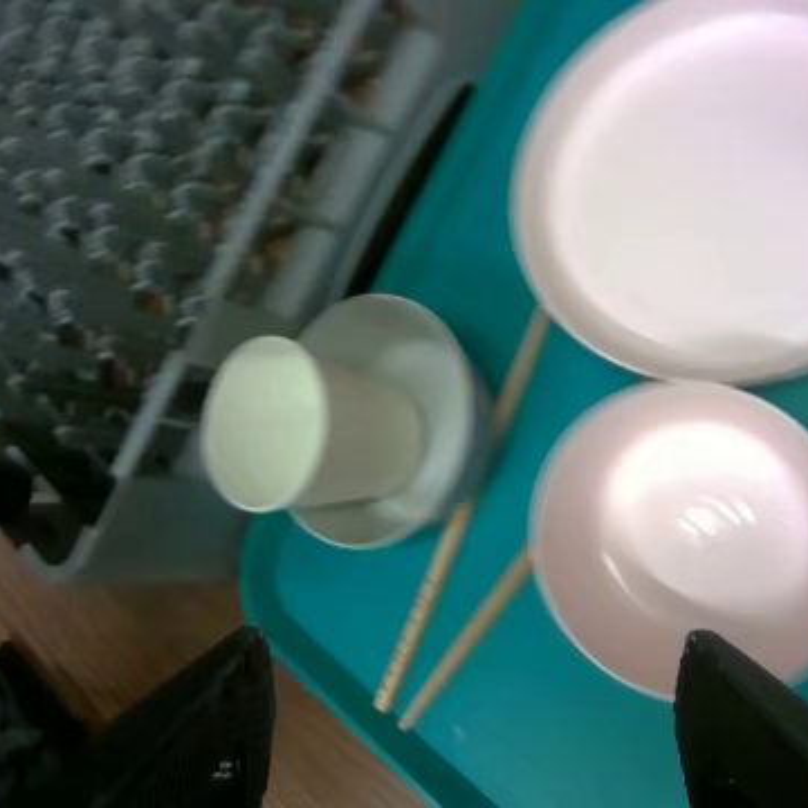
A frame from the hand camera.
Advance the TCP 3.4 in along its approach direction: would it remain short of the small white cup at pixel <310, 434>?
Yes
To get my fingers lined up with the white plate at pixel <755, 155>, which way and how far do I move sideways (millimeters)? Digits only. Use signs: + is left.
-124
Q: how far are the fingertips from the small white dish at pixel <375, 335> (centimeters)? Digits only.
27.9
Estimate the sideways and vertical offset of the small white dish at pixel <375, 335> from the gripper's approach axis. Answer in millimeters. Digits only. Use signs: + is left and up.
[+49, -49]
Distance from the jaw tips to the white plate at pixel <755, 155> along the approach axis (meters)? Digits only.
0.266
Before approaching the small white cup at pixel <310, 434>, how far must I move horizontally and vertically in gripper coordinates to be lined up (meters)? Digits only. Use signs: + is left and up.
[+0.068, -0.068]
